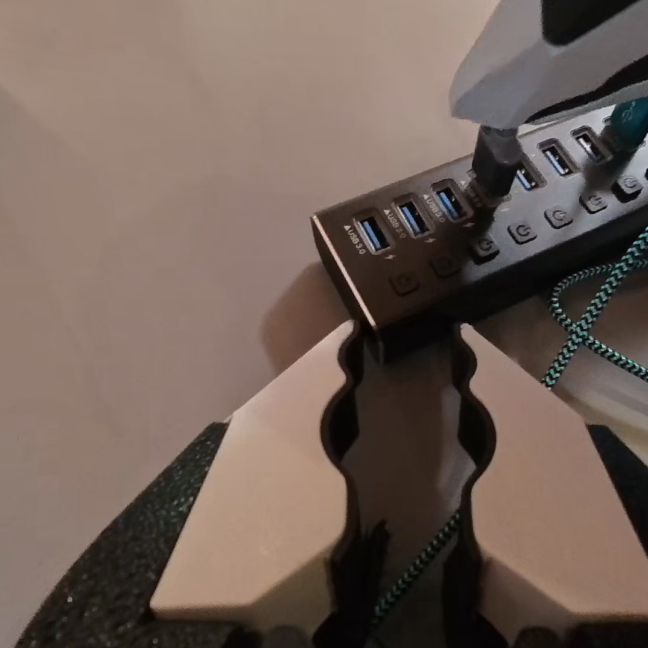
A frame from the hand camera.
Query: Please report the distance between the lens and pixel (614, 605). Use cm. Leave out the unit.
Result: 5.4
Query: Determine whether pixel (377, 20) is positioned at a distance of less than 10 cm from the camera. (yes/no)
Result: No
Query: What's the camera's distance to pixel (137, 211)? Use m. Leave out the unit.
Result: 0.195
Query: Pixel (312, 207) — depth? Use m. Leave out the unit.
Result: 0.189
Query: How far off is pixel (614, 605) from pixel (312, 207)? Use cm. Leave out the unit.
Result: 16.1
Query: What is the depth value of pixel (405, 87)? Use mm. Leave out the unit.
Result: 212
